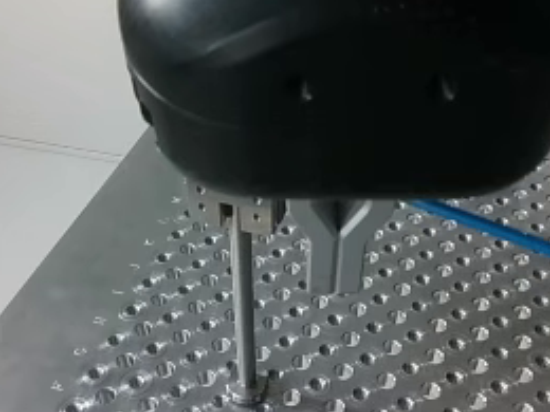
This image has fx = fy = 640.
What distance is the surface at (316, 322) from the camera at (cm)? 31.8 centimeters from the camera.
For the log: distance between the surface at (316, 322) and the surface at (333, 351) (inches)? Around 0.7 inches, point to point.
